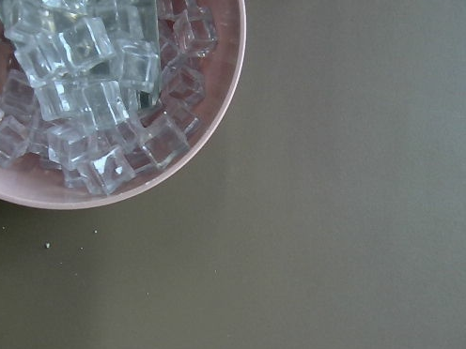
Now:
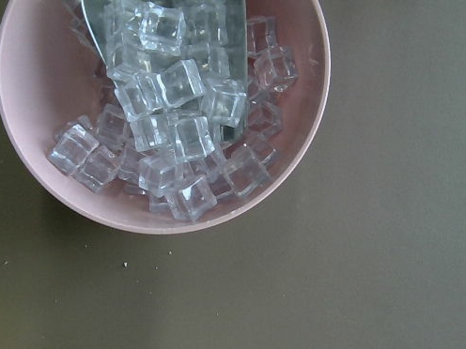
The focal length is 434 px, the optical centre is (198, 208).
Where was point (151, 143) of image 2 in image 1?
[58, 110]
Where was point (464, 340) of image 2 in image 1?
[392, 306]
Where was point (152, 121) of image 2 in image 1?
[57, 86]
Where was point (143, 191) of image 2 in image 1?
[58, 166]
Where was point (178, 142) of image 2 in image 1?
[87, 109]
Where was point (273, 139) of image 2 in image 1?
[196, 107]
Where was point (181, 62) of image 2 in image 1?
[84, 19]
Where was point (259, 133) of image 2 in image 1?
[182, 101]
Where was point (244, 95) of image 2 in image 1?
[156, 57]
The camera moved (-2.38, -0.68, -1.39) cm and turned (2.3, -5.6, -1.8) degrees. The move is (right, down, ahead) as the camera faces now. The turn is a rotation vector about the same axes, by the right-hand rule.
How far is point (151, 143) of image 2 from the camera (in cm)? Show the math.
In image 1: (58, 110)
Lens distortion: small
Corrected for the turn = (58, 110) rotated by (-2.3, 5.6, 1.8) degrees = (107, 127)
Disparity in x = 107 - 151 = -44 px
Pixels from centre = 107 - 198 = -91 px
Depth = (focal length × move right - pixels from centre × move ahead) / disparity = (434 × (-2.38) - (-91) × (-1.39)) / (-44) = (-1032.92 - 126.49) / (-44) = -1159.41 / (-44) = 26.4 cm
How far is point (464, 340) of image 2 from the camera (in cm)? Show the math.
In image 1: (392, 306)
Lens distortion: small
Corrected for the turn = (392, 306) rotated by (-2.3, 5.6, 1.8) degrees = (444, 337)
Disparity in x = 444 - 464 = -20 px
Pixels from centre = 444 - 198 = 246 px
Depth = (focal length × move right - pixels from centre × move ahead) / disparity = (434 × (-2.38) - 246 × (-1.39)) / (-20) = (-1032.92 - (-341.94)) / (-20) = -690.98 / (-20) = 34.5 cm
